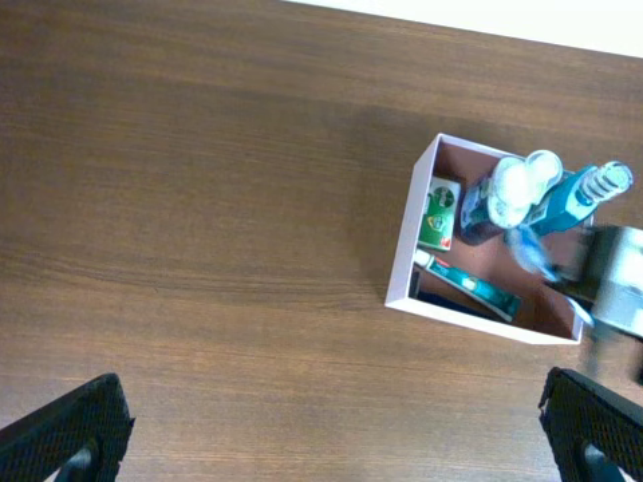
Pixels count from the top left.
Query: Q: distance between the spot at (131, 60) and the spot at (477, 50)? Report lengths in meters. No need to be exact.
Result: about 0.48m
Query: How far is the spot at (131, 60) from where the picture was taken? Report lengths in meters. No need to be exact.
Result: about 0.57m
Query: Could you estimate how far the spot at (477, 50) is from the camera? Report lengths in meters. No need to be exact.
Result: about 0.62m
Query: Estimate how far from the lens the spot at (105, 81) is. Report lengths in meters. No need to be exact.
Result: about 0.56m
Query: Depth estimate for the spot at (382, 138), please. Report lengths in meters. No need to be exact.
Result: about 0.57m
